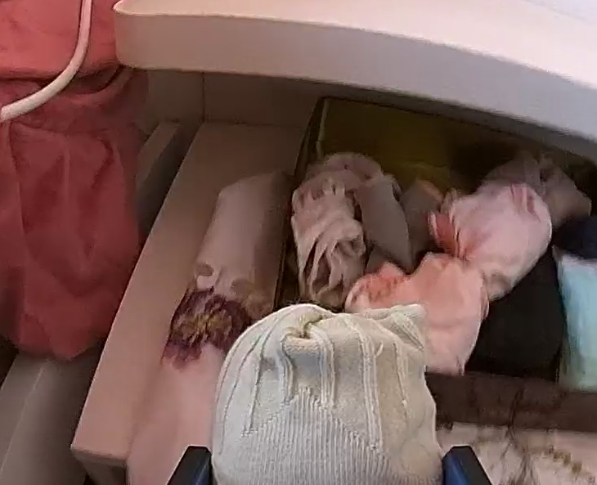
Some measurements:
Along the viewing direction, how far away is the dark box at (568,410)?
Estimated at 10 in.
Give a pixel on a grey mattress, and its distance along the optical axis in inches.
I can't answer that: there isn't a grey mattress in the photo.
